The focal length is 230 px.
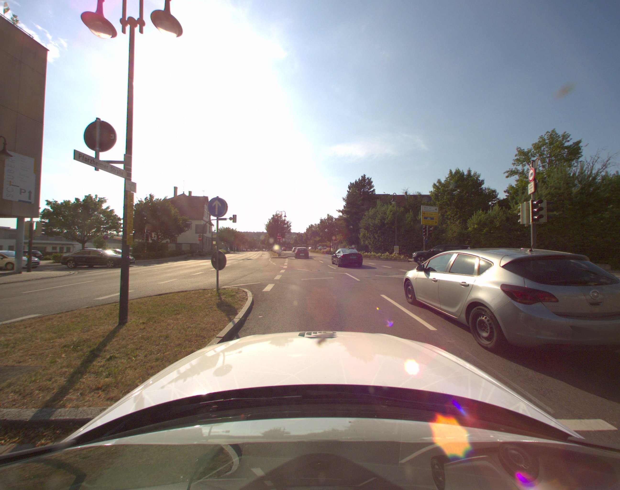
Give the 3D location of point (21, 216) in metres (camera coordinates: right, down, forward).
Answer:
(-15.76, -1.44, 12.47)

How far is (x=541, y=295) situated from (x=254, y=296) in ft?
20.9

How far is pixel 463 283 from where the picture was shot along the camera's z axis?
3817mm

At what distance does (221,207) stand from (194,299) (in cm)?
278

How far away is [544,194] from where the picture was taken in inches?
662

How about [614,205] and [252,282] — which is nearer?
[252,282]

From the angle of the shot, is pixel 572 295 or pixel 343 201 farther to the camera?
pixel 343 201

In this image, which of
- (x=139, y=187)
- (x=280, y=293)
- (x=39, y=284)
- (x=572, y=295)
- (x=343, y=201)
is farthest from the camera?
(x=343, y=201)

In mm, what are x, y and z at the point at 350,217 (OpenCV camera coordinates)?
(6439, -4505, 41091)

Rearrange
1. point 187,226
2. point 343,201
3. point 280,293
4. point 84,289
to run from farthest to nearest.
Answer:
1. point 343,201
2. point 187,226
3. point 84,289
4. point 280,293

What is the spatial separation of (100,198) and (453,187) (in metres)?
48.7

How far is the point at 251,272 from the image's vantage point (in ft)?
44.8

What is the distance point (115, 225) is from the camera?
29.0 m

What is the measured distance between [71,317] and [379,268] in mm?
14030

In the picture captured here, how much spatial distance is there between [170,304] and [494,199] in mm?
44981

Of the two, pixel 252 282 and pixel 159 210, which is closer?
pixel 252 282

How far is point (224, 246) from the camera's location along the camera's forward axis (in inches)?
3084

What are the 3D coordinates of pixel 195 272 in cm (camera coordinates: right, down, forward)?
(-726, 176, 1422)

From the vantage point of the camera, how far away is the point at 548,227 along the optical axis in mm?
16767

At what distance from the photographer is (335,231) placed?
4069 centimetres

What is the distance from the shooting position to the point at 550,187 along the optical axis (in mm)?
16608

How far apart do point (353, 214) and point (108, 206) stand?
116 feet

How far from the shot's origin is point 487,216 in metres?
19.8
